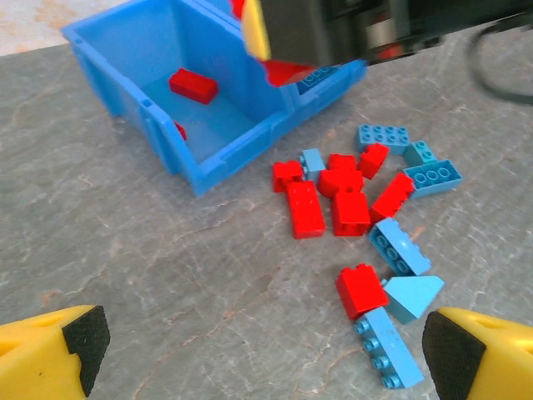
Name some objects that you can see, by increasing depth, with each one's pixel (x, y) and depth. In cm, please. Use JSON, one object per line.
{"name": "blue toy brick", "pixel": [389, 353], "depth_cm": 27.4}
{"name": "blue toy brick", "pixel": [409, 297], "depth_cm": 29.9}
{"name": "blue toy brick", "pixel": [403, 257], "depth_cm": 32.0}
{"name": "blue toy brick", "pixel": [311, 160], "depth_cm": 38.2}
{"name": "blue toy brick", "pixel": [437, 177], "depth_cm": 38.6}
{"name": "blue toy brick", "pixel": [418, 153], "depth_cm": 39.7}
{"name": "blue toy brick", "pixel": [396, 138], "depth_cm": 42.0}
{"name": "blue plastic bin", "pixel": [127, 53], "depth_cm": 43.8}

